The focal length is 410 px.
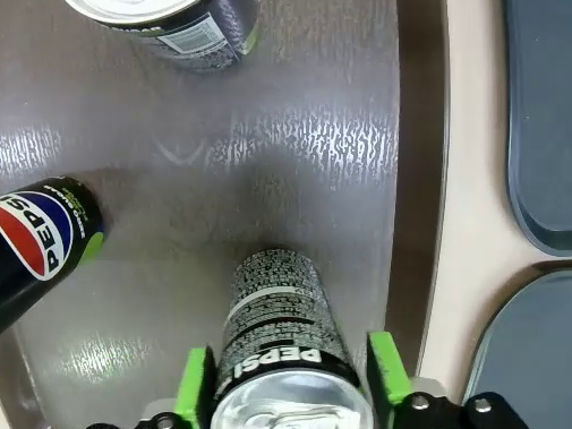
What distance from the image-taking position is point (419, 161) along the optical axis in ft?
0.69

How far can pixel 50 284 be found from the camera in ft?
0.51

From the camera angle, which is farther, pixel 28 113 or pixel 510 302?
pixel 510 302

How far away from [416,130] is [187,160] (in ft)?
0.41

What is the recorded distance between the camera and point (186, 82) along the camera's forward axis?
202 mm

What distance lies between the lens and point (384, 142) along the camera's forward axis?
0.708 feet

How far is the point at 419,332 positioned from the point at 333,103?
13.7cm

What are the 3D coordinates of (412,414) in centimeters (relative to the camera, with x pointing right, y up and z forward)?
(3.2, -4.9, 9.0)

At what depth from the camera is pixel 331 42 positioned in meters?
0.20

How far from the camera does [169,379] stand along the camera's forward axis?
9.83 inches

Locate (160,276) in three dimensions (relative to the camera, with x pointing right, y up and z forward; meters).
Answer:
(-0.074, -0.036, 0.230)

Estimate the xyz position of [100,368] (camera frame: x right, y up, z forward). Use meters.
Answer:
(-0.127, -0.104, 0.246)

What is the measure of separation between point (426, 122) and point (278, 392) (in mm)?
156

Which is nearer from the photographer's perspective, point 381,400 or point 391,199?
point 381,400

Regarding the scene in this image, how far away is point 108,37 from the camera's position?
0.19 m

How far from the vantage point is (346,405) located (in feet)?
0.36

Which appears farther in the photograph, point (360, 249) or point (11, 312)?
point (360, 249)

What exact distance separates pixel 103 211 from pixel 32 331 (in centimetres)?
11.0

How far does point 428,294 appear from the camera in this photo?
0.705 ft

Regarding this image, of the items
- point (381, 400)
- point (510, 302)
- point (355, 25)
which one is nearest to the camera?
point (381, 400)

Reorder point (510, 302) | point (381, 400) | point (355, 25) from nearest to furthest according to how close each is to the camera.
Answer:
point (381, 400)
point (355, 25)
point (510, 302)

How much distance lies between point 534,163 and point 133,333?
275mm

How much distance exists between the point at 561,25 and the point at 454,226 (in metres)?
0.15
